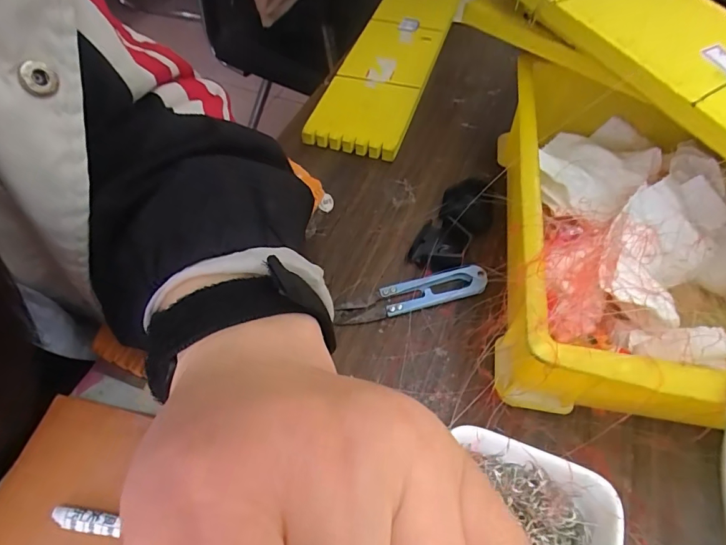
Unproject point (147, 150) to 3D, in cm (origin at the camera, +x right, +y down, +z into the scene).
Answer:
(-10.5, -5.9, 21.3)

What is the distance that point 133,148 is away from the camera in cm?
21.2

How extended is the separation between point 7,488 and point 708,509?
1.147 feet

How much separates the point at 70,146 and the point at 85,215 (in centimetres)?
3.2

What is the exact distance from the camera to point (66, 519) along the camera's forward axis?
0.677ft

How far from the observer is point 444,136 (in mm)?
384

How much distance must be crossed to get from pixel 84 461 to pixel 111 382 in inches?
1.72

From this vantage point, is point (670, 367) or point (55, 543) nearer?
point (670, 367)

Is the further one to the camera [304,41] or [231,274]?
[304,41]

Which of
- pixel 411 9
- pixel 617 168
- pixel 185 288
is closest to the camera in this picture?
pixel 185 288

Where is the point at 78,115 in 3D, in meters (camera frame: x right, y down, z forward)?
(-0.126, -0.070, 0.193)

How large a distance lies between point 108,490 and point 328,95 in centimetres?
33.3

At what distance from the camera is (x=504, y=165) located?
1.136 feet

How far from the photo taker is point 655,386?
0.579 feet

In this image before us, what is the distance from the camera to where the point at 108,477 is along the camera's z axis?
0.219 metres

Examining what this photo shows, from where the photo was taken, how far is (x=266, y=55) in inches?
35.65

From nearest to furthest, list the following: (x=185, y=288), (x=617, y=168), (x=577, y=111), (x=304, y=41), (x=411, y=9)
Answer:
1. (x=185, y=288)
2. (x=617, y=168)
3. (x=577, y=111)
4. (x=411, y=9)
5. (x=304, y=41)

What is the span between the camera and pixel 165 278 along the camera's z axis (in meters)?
0.168

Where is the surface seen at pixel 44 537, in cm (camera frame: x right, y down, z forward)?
(-15.1, 12.6, 20.5)

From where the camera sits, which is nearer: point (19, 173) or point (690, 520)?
point (19, 173)

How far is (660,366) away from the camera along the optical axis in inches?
7.08

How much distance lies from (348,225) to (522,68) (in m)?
0.169

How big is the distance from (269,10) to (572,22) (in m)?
0.717
